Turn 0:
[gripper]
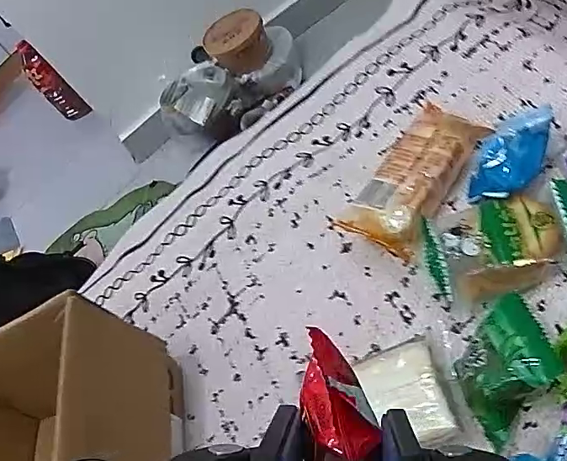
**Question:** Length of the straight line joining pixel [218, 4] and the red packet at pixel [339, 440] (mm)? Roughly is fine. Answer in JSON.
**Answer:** {"value_mm": 1351}

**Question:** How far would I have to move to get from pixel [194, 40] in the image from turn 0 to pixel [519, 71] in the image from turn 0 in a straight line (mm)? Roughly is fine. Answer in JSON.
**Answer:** {"value_mm": 1122}

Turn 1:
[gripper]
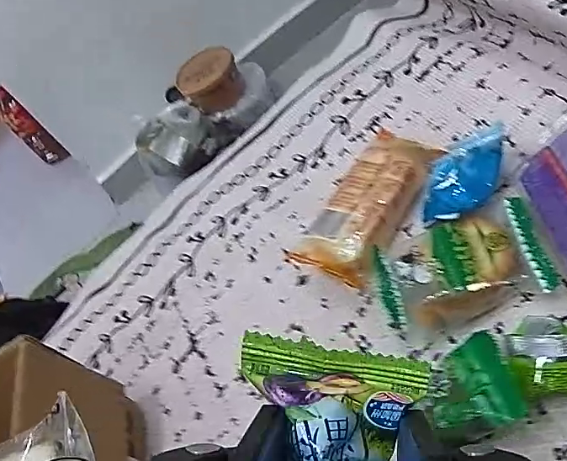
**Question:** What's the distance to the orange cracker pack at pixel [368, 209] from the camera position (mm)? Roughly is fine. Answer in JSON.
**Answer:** {"value_mm": 331}

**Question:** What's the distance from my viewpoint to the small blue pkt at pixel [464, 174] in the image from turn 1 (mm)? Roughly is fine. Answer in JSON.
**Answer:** {"value_mm": 311}

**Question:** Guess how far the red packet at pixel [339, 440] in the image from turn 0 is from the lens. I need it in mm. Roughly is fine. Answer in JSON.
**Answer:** {"value_mm": 123}

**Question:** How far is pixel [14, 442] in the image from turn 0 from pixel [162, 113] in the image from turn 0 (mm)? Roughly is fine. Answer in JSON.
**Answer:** {"value_mm": 971}

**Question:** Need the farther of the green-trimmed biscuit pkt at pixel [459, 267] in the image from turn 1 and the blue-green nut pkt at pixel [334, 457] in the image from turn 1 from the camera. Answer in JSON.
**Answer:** {"value": "green-trimmed biscuit pkt"}

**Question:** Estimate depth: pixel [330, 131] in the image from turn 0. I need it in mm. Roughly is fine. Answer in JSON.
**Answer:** {"value_mm": 433}

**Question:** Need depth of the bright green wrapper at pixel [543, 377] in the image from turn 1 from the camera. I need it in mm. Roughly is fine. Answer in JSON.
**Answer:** {"value_mm": 227}

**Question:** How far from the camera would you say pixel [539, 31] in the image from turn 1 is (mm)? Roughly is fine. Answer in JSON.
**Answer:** {"value_mm": 342}

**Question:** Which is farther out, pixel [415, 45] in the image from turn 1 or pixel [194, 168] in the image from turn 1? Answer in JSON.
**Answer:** {"value": "pixel [194, 168] in the image from turn 1"}

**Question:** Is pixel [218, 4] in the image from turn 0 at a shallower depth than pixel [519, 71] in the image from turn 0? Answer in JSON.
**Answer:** {"value": false}

